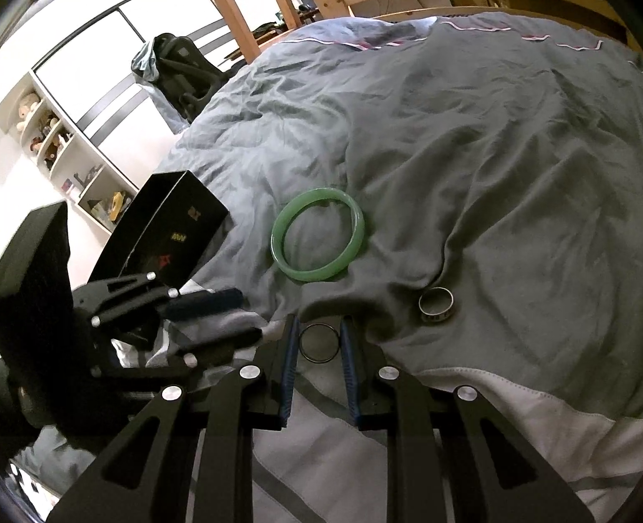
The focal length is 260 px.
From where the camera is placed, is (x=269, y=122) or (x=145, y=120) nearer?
(x=269, y=122)

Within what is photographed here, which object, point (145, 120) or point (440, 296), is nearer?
point (440, 296)

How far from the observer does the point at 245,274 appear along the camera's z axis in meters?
0.193

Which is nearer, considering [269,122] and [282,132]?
[282,132]

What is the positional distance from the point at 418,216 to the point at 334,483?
153 millimetres

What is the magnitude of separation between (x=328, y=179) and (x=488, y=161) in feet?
0.413

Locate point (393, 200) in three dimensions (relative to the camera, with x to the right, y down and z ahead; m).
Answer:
(0.048, -0.040, 0.164)

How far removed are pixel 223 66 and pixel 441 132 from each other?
2.202 m

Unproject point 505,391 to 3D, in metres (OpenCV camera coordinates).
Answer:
(0.062, 0.044, 0.062)

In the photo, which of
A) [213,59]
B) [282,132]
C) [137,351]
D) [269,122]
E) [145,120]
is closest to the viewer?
[137,351]

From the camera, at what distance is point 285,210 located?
0.677 feet

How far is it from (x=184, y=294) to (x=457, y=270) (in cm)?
17.3

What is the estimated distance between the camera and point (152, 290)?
0.154 metres

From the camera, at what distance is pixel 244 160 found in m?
0.301

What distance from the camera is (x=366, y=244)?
0.165 m

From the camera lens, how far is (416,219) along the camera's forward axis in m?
0.151

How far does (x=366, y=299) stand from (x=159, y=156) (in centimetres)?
227.4

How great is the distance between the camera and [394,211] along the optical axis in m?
0.161

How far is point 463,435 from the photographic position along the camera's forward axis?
1.92 inches

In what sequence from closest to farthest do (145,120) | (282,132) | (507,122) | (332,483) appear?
1. (332,483)
2. (507,122)
3. (282,132)
4. (145,120)

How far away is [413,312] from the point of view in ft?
0.404

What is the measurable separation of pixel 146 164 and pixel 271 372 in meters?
2.245

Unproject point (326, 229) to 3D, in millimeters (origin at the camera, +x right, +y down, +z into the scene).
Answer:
(3, -23, 187)
